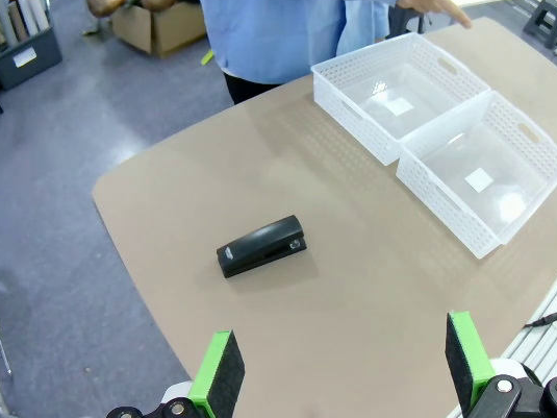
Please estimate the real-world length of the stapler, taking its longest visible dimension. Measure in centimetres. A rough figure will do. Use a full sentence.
At its longest, the stapler measures roughly 11 centimeters.
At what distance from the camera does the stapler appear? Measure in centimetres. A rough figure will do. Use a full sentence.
As far as I can tell, the stapler is 48 centimeters from the camera.
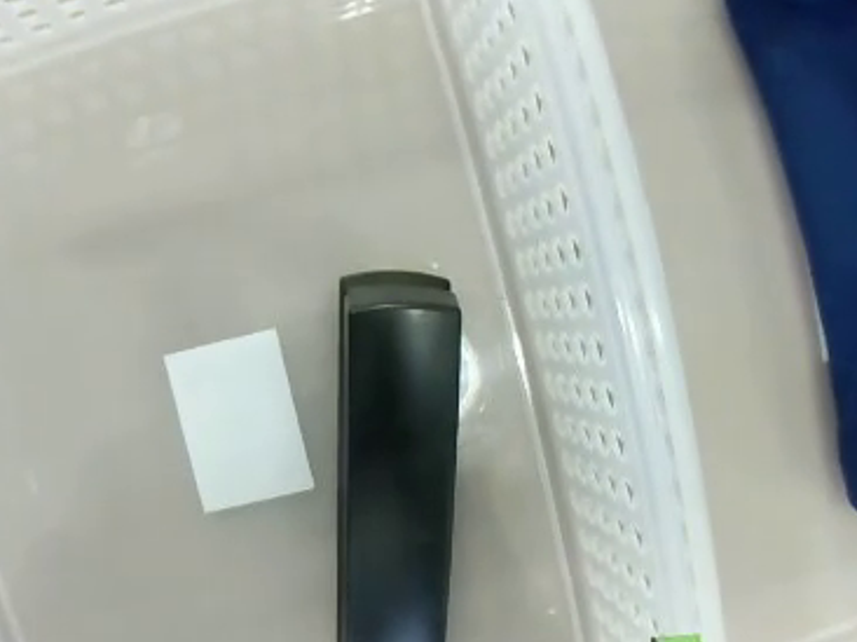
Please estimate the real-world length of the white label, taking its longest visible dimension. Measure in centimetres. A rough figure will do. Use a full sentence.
At its longest, the white label measures roughly 5 centimeters.
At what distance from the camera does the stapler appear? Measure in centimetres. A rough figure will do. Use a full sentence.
As far as I can tell, the stapler is 21 centimeters from the camera.
